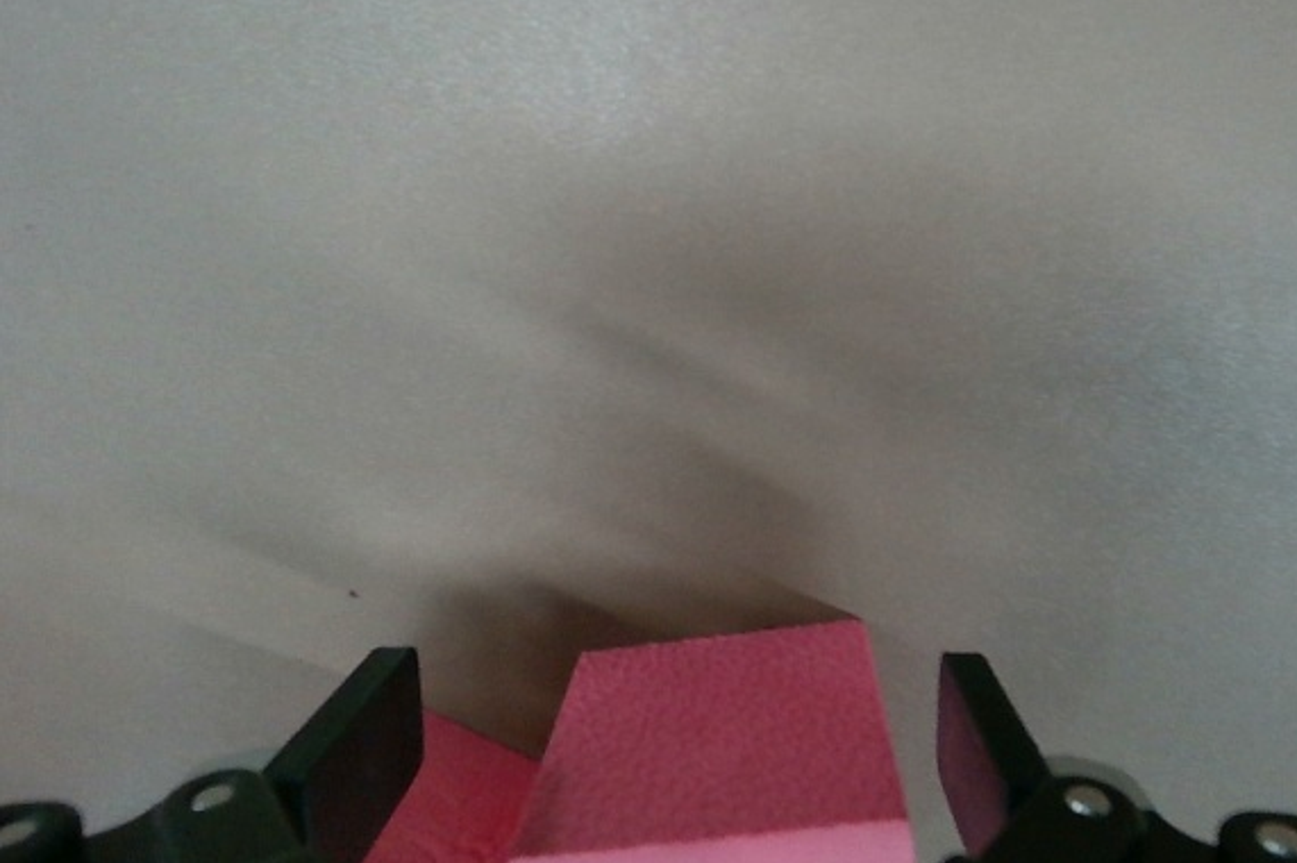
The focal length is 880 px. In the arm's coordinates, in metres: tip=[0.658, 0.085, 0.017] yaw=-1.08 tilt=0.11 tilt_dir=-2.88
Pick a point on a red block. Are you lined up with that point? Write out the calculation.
Red block: at (730, 743)
Going straight down, the gripper lands at: (678, 701)
Gap right in the picture ≈ 0.010 m
Gap up in the picture ≈ 0.002 m
Picture right, in the arm's axes = (cos(yaw), sin(yaw)) = (cos(-1.08), sin(-1.08)) = (0.471, -0.882)
Picture up, in the arm's axes = (-sin(yaw), cos(yaw)) = (0.882, 0.471)
Move = gap right × picture right + gap up × picture up = 0.010 × (0.471, -0.882) + 0.002 × (0.882, 0.471) = (0.006, -0.008) m
Goal = tip + move = (0.658, 0.085) + (0.006, -0.008) = (0.664, 0.077) m
Distance to move = √(0.006² + (-0.008)²) = 0.010 m
Lined up (within 0.02 m)? 0.010 < 0.02, so yes
